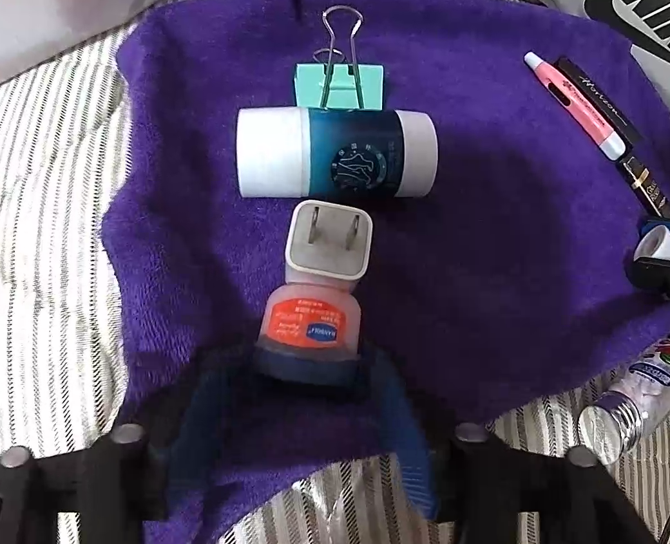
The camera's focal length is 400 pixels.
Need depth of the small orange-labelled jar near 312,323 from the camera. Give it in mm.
Approx. 128 mm
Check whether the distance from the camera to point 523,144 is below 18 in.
Yes
